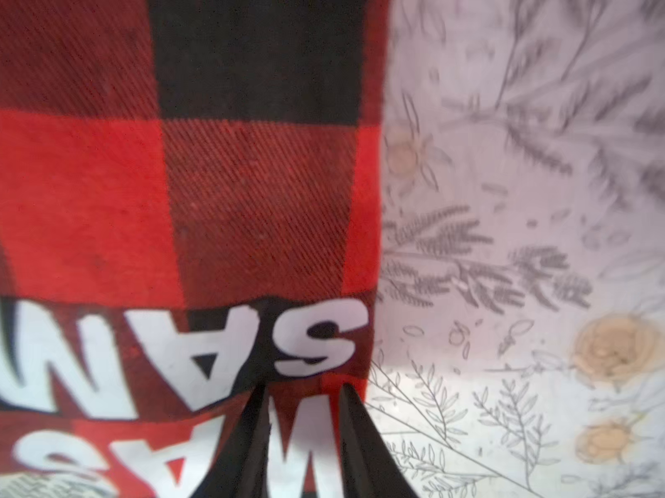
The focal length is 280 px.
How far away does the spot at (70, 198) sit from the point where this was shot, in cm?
6.4cm
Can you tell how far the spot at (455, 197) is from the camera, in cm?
10.4cm
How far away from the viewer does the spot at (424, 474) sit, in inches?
5.2in
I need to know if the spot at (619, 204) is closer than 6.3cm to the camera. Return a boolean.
False
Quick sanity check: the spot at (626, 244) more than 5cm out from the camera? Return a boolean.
True
